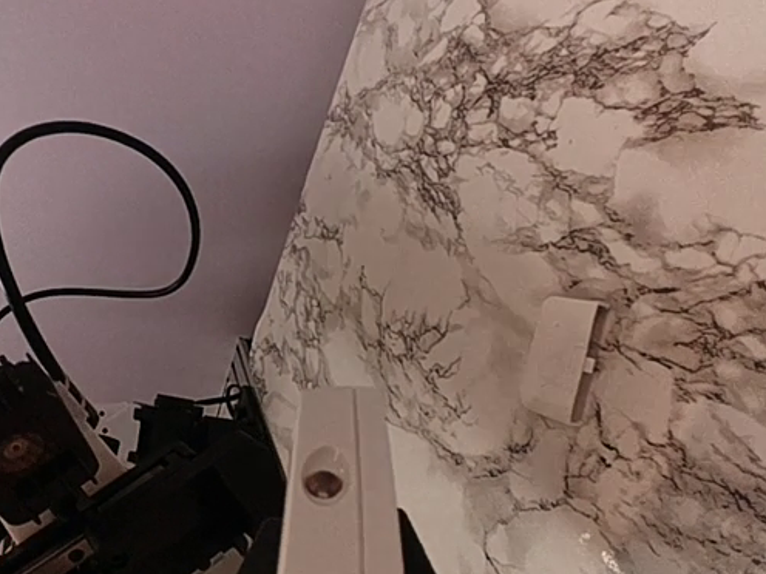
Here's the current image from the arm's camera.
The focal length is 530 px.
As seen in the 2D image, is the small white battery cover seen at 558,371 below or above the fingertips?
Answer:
above
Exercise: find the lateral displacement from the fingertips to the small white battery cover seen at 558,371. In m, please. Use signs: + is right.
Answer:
+0.104
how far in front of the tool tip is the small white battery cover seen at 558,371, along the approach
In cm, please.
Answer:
11.2
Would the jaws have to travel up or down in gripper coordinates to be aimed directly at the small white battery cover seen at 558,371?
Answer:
down
